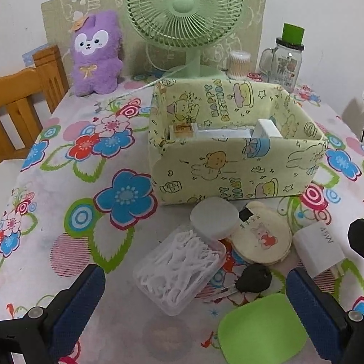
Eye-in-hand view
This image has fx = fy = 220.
Q1. Let's figure out how wide the white round lid at (214, 220) is.
[a] 0.10 metres [b] 0.05 metres
A1. b

Q2. Please determine how far apart the cream round compact at (261, 237) and the yellow cartoon-print box at (238, 164) are.
[a] 0.09 metres [b] 0.18 metres
A2. a

Q3. Which one is closer to the lens, the cream round compact at (261, 237) or the green flat case at (261, 335), in this image?
[a] the cream round compact [b] the green flat case
A3. b

